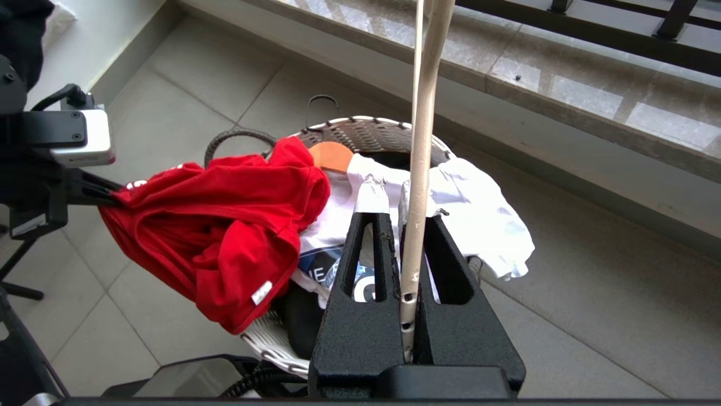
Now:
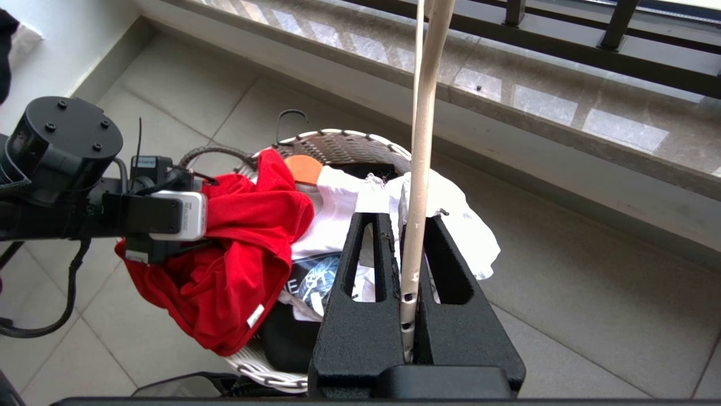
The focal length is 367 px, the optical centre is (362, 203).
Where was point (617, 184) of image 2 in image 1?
[661, 183]
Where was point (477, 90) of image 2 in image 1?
[516, 80]
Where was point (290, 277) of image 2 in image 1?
[315, 264]
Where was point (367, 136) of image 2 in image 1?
[400, 125]
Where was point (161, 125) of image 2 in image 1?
[187, 108]
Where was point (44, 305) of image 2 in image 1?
[72, 279]
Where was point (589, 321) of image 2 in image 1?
[619, 325]
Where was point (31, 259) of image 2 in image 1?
[62, 236]
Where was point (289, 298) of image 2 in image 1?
[314, 286]
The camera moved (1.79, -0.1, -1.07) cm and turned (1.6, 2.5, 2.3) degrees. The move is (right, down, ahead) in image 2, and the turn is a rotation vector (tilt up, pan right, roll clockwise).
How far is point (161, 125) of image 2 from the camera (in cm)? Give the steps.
Match in image 1: (187, 108)
Lens distortion: small
Corrected for the turn = (187, 108) rotated by (-1.6, -2.5, -2.3) degrees = (165, 124)
Parallax in x = 165 - 161 = 4 px, too small to triangulate
Estimated depth: about 115.8 cm
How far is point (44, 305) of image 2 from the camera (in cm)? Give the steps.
Match in image 1: (72, 279)
Lens distortion: small
Corrected for the turn = (72, 279) rotated by (-1.6, -2.5, -2.3) degrees = (47, 305)
Parallax in x = 47 - 44 = 3 px, too small to triangulate
Estimated depth: about 103.1 cm
